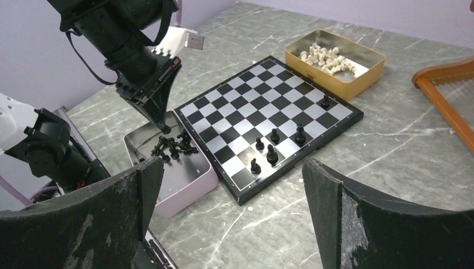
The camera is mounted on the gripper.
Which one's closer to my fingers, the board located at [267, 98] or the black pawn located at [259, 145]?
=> Closest is the black pawn.
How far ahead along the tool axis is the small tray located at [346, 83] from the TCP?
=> Approx. 28.3 centimeters.
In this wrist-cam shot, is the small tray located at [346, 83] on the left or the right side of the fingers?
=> Looks like right.
